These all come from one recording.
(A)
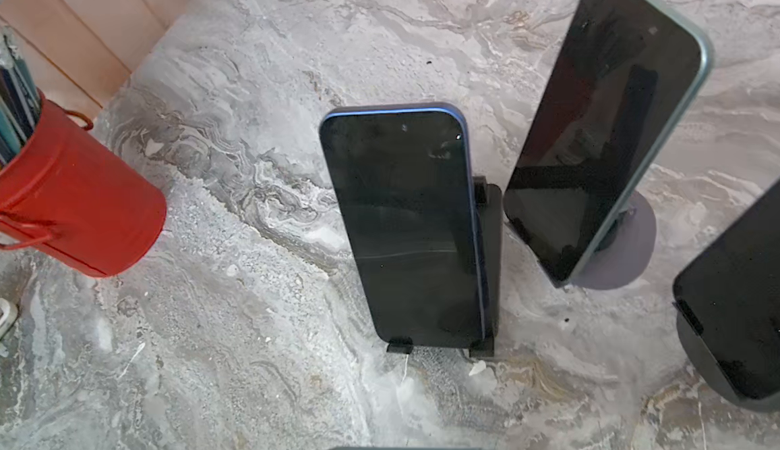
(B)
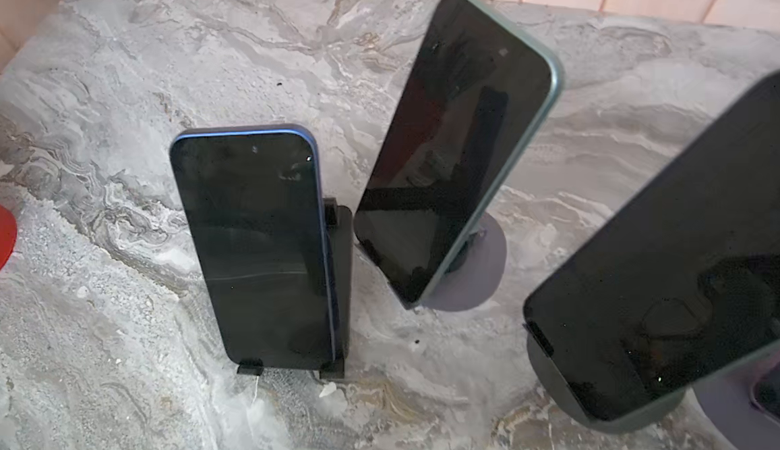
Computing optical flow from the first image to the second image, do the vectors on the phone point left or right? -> left
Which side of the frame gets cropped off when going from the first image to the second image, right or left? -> left
